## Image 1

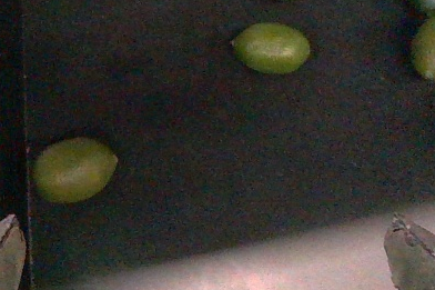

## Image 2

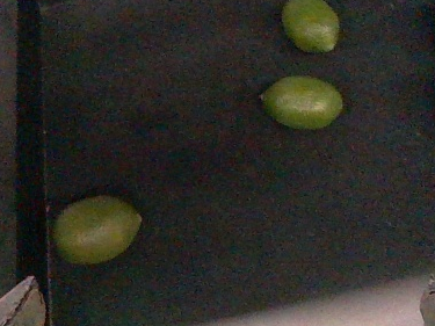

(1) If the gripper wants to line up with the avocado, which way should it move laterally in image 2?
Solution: left
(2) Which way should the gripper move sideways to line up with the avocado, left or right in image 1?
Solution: left
